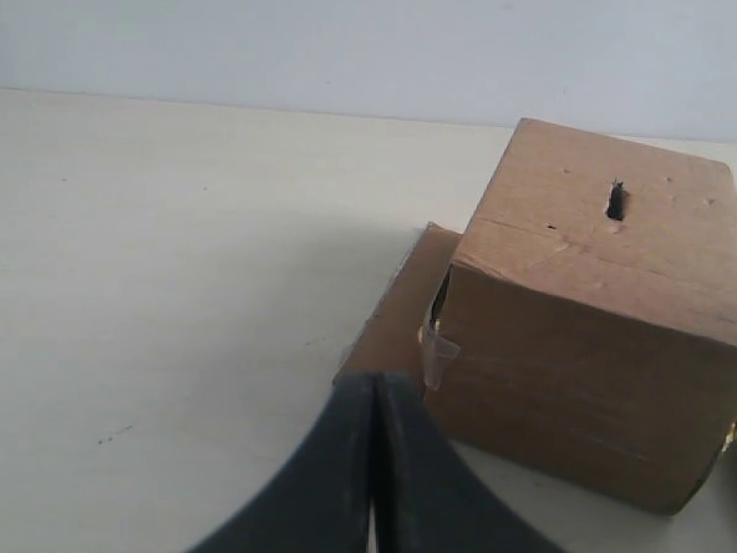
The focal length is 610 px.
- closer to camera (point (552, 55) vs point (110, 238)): point (110, 238)
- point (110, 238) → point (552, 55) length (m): 0.451
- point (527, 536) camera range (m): 0.068
